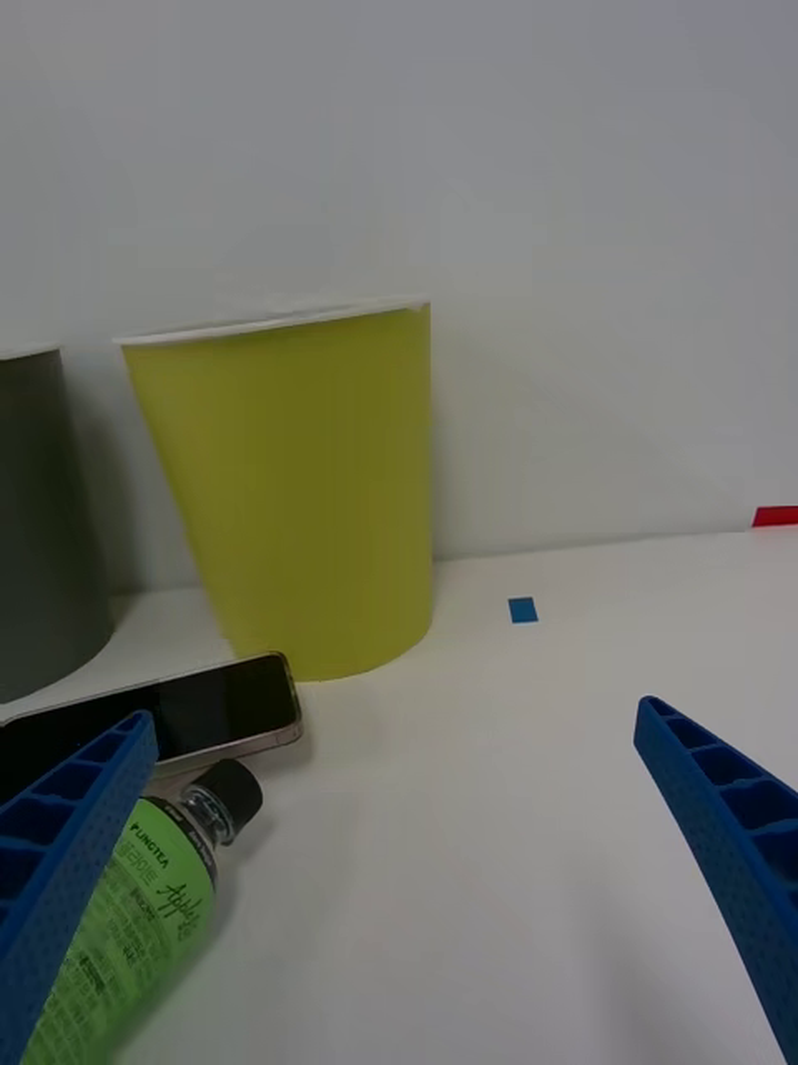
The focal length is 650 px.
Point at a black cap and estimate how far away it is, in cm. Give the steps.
Location: (236, 789)
Opposite edges: (213, 768), (253, 814)
Apparent size = √((253 − 213)² + (814 − 768)²) = 61 px
True size ≈ 2.7 cm
Distance from the camera = focal length × true size / apparent size = 650 × 2.7 / 61 = 28.8 cm
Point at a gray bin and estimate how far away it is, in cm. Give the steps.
Location: (54, 593)
Opposite edges: (56, 350), (56, 679)
Apparent size = 679 − 350 = 329 px
True size ≈ 23.5 cm
Distance from the camera = focal length × true size / apparent size = 650 × 23.5 / 329 = 46.4 cm
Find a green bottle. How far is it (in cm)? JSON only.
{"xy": [157, 892], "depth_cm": 23.3}
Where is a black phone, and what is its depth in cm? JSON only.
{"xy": [198, 719], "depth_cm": 34.5}
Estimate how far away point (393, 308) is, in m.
0.36
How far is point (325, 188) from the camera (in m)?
0.48
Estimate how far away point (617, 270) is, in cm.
50.3
